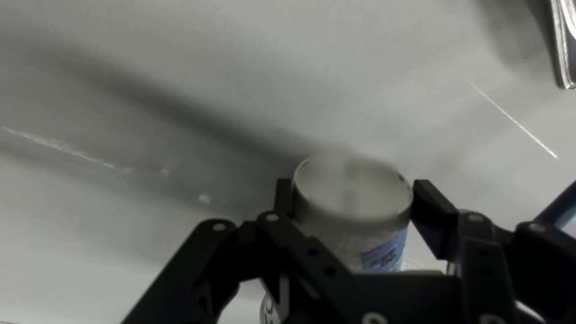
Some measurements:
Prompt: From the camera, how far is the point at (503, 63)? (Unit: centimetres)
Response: 16.6

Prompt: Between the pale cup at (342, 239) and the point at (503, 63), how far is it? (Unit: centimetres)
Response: 12.0

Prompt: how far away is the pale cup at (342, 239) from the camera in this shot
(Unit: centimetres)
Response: 14.4

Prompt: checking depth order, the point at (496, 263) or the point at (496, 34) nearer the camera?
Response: point at (496, 263)

